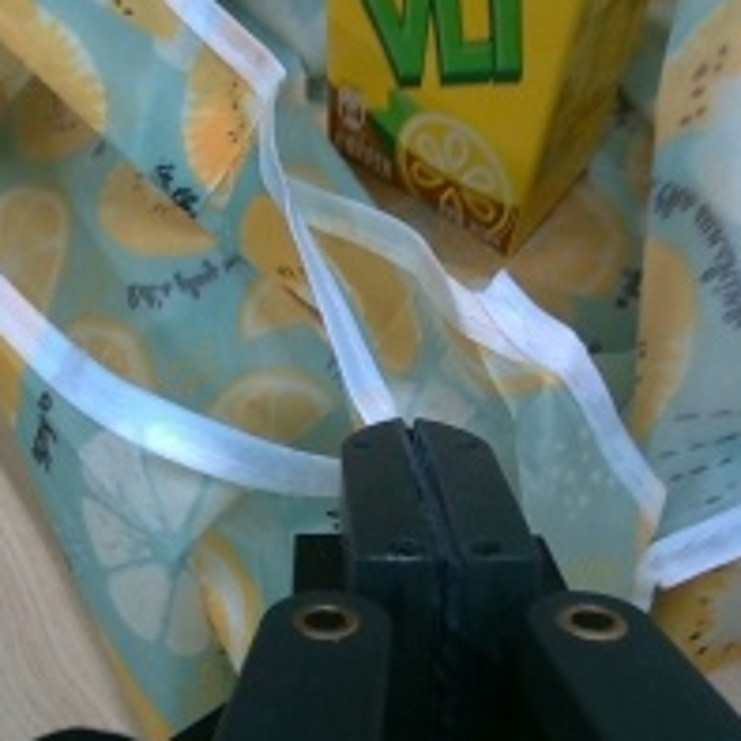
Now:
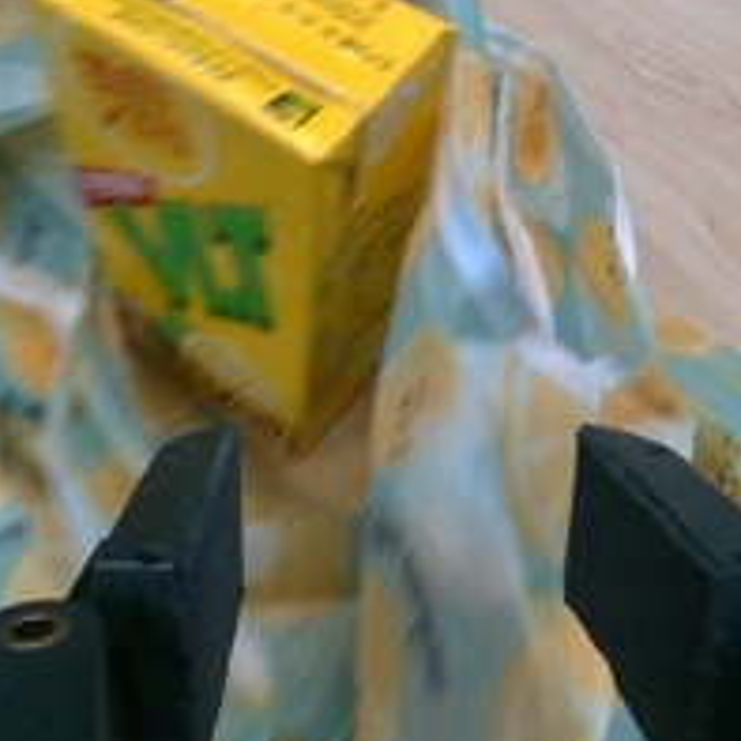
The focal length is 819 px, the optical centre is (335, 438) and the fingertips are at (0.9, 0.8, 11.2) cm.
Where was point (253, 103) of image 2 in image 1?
out of view
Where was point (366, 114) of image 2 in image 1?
out of view
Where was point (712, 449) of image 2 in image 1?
out of view
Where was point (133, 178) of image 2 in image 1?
out of view
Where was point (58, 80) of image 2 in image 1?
out of view
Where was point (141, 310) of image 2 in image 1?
[359, 105]
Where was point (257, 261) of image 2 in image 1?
out of view
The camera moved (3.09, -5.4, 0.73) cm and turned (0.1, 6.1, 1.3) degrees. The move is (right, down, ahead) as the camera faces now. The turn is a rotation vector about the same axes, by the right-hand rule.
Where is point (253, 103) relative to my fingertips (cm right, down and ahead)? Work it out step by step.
In image 1: out of view, so can't triangulate
Estimated depth ≈ 12.3 cm
Right of the camera = (x - centre x) * depth / focal length = (253 - 335) * 12.3 / 819 = -1.2 cm
Down from the camera = (y - centre y) * depth / focal length = (103 - 438) * 12.3 / 819 = -5.0 cm
Offset = (right, down, depth) - fingertips = (-1.2, -5.0, 12.3) - (0.9, 0.8, 11.2) = (-2.1, -5.8, 1.1) cm
Between the fingers? no
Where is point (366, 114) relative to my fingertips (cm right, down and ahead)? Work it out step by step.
In image 1: out of view, so can't triangulate
Estimated depth ≈ 12.4 cm
Right of the camera = (x - centre x) * depth / focal length = (366 - 335) * 12.4 / 819 = 0.5 cm
Down from the camera = (y - centre y) * depth / focal length = (114 - 438) * 12.4 / 819 = -4.9 cm
Offset = (right, down, depth) - fingertips = (0.5, -4.9, 12.4) - (0.9, 0.8, 11.2) = (-0.4, -5.7, 1.2) cm
Between the fingers? no
